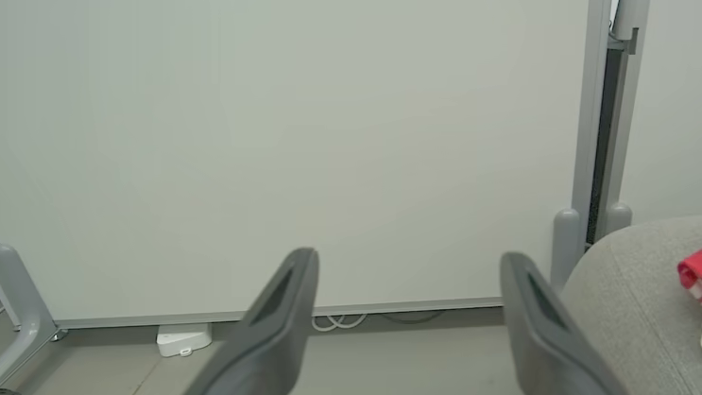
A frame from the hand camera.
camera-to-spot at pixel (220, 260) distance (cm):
81.1
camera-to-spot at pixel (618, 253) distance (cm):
40.4
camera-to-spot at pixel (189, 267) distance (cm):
82.5
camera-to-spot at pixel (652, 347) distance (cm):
29.4
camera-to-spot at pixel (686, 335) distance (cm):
28.0
